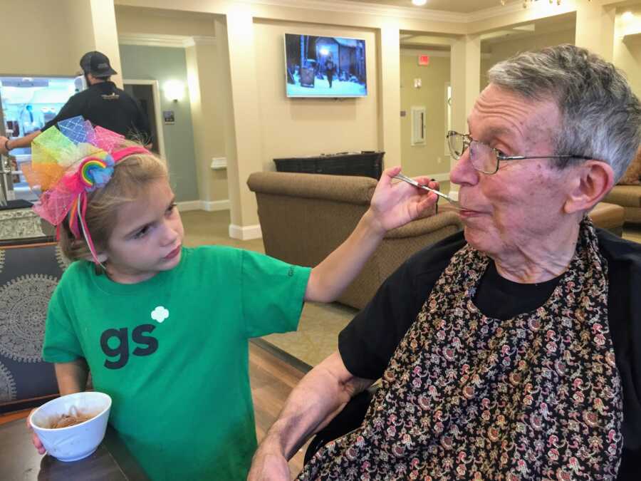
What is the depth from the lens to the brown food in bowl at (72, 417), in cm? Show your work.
Opposite edges: (48, 427), (95, 413)
Physical size parallel to the image plane ~ 7.9 cm
Apparent size = sqrt((95 - 48)**2 + (427 - 413)**2) = 49 px
Focal length ~ 510 px
Distance from the camera = focal length * physical size / apparent size = 510 * 7.9 / 49 = 82.2 cm
